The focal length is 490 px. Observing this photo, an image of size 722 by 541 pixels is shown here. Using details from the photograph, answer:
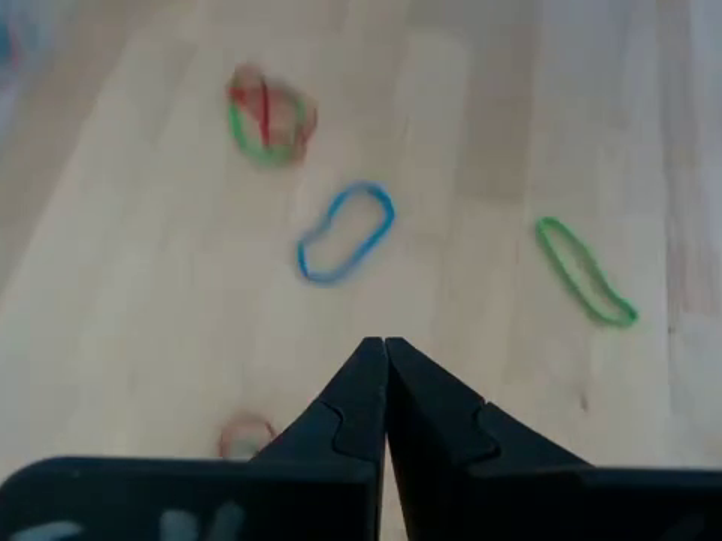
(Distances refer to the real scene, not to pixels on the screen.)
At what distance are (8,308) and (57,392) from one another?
5.6 centimetres

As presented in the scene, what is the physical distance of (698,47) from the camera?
39.5 cm

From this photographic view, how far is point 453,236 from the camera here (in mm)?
304

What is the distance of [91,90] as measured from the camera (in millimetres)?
304

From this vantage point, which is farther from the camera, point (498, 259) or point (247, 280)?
point (498, 259)

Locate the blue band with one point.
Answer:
[345,232]

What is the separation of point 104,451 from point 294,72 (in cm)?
26.0

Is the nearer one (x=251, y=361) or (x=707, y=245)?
(x=251, y=361)

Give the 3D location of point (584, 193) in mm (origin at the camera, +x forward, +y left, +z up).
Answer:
(329, -145, 50)

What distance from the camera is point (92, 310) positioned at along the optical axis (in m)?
0.255

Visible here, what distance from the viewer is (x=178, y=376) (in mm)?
249

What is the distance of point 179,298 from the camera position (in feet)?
0.867

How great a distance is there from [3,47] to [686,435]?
46.2 centimetres

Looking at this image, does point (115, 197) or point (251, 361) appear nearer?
point (251, 361)

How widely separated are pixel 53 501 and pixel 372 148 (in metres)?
0.302

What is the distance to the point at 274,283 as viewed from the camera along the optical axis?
276 millimetres

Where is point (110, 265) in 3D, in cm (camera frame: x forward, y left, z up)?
(26.5, 14.2, 0.3)

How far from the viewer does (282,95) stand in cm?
32.3
